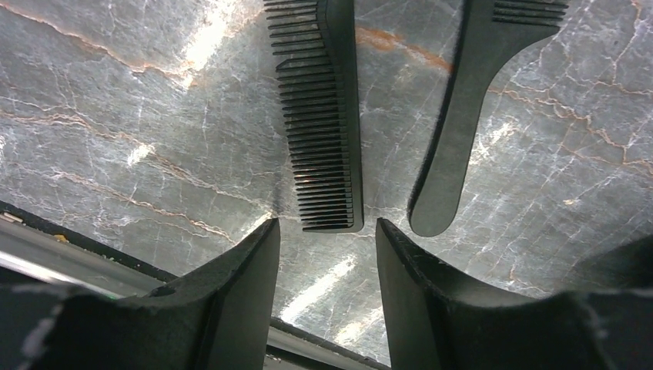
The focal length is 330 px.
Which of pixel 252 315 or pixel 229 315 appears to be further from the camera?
pixel 252 315

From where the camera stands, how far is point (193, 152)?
134mm

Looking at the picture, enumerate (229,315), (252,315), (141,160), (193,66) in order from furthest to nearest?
(141,160)
(193,66)
(252,315)
(229,315)

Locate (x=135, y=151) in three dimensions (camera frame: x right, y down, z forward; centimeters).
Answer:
(-7.9, -1.4, 13.3)

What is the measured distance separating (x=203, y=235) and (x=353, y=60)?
0.350 ft

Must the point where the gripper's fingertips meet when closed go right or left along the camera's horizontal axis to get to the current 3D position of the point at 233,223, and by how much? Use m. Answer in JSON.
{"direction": "left", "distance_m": 0.044}

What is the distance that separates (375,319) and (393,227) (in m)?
0.099

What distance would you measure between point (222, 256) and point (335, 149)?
60mm

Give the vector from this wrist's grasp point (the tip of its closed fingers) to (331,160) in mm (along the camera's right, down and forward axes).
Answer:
(2, -29, -13)

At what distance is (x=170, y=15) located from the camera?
0.105 metres

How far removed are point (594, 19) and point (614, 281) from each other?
0.154 meters

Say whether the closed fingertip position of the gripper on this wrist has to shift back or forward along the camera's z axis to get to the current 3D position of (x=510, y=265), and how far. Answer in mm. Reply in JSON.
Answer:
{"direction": "forward", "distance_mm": 29}

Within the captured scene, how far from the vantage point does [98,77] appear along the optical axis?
0.116 m

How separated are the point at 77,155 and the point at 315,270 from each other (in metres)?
0.118

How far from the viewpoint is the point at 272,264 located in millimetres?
126

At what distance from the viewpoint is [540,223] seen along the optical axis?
0.526 feet

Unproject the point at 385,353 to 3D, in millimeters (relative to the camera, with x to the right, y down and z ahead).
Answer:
(37, 114, 228)

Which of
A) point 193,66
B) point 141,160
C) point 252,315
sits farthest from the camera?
point 141,160

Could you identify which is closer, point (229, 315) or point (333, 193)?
point (229, 315)

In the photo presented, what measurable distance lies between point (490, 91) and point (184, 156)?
4.77 inches

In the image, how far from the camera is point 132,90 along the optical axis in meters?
0.119

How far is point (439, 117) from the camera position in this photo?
0.419ft

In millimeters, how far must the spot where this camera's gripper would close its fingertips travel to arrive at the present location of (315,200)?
13

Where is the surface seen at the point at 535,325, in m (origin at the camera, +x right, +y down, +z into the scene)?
(0.024, 0.017, 0.040)

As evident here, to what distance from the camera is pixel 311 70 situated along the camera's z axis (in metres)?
0.115

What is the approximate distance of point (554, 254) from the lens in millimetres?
174

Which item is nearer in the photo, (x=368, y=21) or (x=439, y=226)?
(x=368, y=21)
